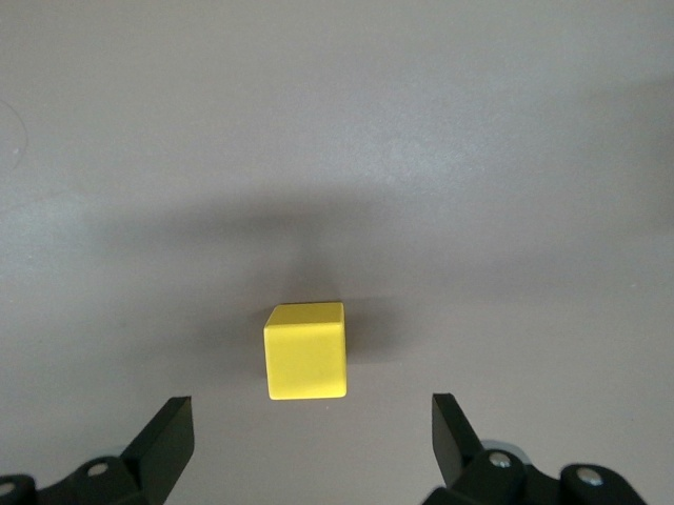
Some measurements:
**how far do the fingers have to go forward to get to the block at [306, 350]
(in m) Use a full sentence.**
For the fingertips to be even with the block at [306, 350], the arm must advance 0.089 m.

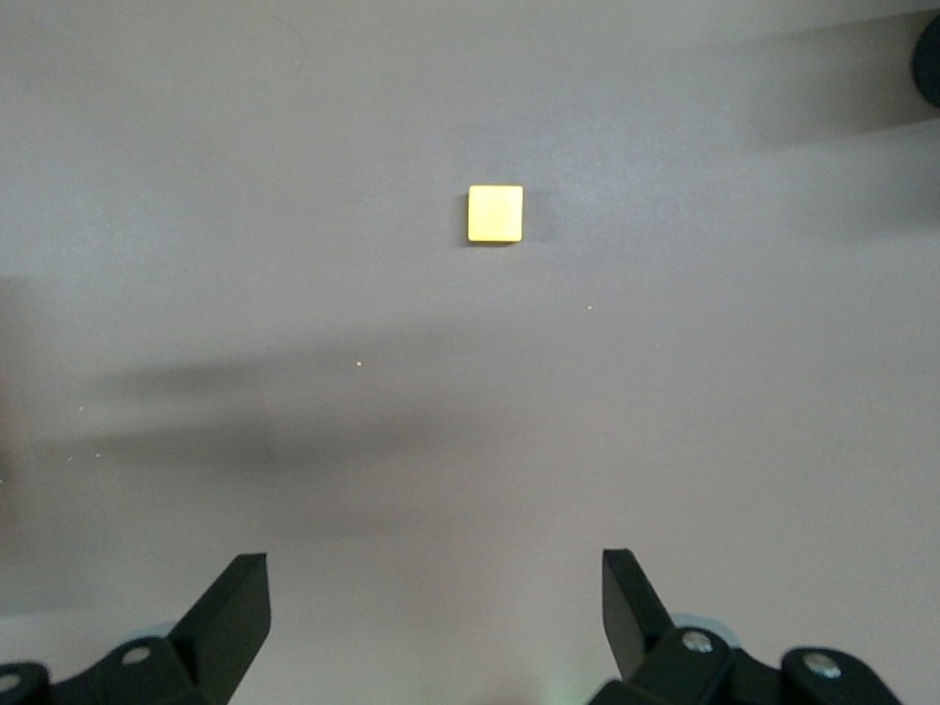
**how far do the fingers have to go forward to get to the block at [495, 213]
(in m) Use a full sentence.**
For the fingertips to be even with the block at [495, 213], the arm must advance 0.380 m.

